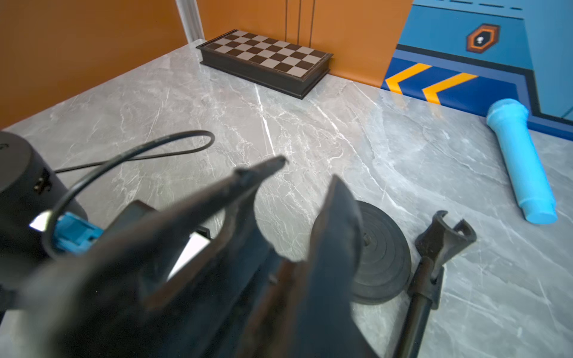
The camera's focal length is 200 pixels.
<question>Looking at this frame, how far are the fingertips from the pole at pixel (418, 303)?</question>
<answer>17.0 centimeters</answer>
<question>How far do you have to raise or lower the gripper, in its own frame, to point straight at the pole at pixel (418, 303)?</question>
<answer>down: 9.6 centimeters</answer>
